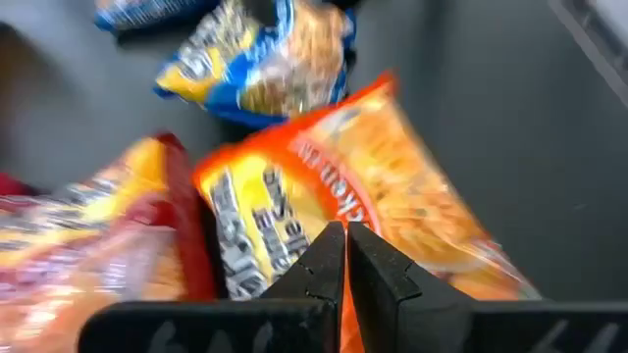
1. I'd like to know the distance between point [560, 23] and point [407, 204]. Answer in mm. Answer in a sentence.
The vector from point [560, 23] to point [407, 204] has a length of 194 mm.
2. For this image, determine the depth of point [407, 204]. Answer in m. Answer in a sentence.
Looking through the camera, point [407, 204] is about 0.117 m away.
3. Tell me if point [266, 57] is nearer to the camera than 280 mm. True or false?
true
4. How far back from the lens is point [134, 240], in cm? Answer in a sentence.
Looking through the camera, point [134, 240] is about 14.3 cm away.
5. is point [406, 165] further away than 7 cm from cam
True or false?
true
